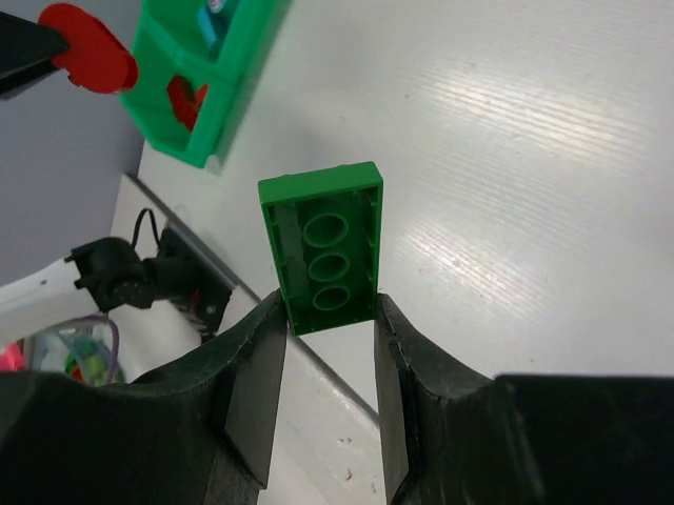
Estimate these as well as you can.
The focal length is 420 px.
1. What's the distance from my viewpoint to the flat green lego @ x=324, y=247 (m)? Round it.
0.12 metres.
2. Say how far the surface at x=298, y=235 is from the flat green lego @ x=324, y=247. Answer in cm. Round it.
1 centimetre.
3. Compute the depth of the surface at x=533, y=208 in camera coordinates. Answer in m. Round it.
0.30 metres.
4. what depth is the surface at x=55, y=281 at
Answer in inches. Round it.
19 inches.
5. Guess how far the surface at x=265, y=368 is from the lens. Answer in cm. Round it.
11 centimetres.
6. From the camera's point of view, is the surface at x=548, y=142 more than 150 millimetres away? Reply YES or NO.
YES.
